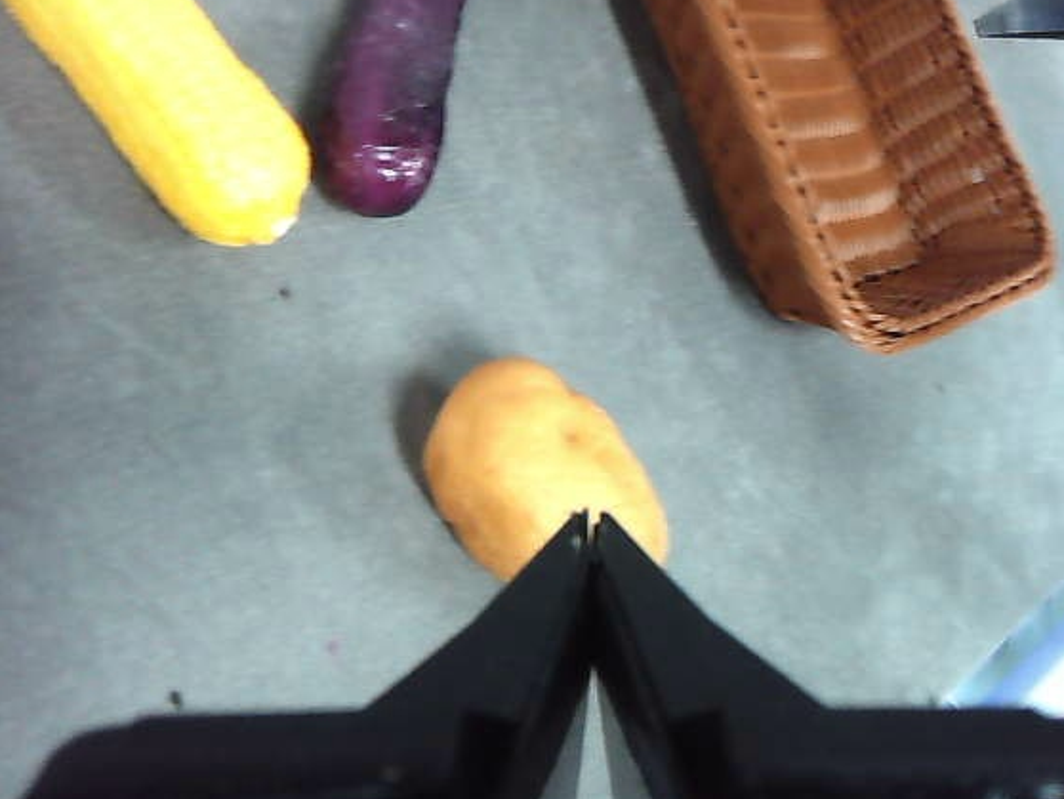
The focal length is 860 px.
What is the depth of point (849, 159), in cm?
47.3
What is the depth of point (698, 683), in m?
0.082
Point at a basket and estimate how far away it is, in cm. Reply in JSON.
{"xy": [887, 218], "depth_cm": 47.8}
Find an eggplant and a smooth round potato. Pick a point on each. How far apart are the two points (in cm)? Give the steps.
Eggplant: at (382, 119), depth ≈ 27.7 cm
Smooth round potato: at (523, 452), depth ≈ 25.3 cm
Gap across the image ≈ 11.4 cm
Depth gap = 27.7 - 25.3 = 2.4 cm
Total distance = √(gap across the image² + depth gap²) = √(11.4² + 2.4²) = 11.6 cm
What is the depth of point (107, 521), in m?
0.233
